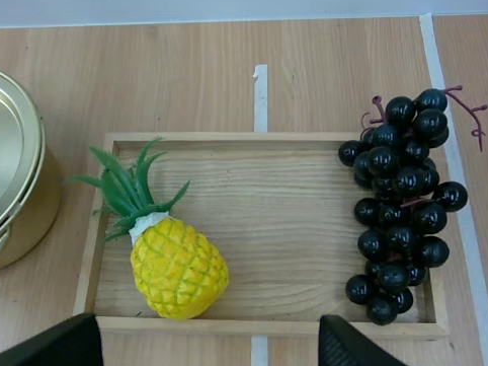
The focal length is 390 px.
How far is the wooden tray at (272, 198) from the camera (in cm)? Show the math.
True span ≈ 15.8 cm
Edge pixels: (261, 332), (266, 133)
Span in the image = sqrt((266 - 261)^2 + (332 - 133)^2) = 199 px
Distance = focal length * true span / span in the image = 390 * 15.8 / 199 = 31.0 cm
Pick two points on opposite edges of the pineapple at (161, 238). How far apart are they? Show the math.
True span ≈ 11.2 cm
Edge pixels: (126, 170), (201, 313)
Span in the image = sqrt((201 - 126)^2 + (313 - 170)^2) = 161 px
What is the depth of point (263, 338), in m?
0.288
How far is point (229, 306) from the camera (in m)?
0.291
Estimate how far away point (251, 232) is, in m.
0.310
